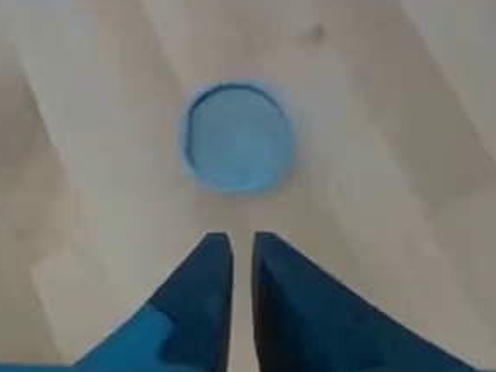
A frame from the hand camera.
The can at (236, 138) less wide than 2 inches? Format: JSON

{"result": false}

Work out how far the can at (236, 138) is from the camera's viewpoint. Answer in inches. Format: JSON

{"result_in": 13.5}

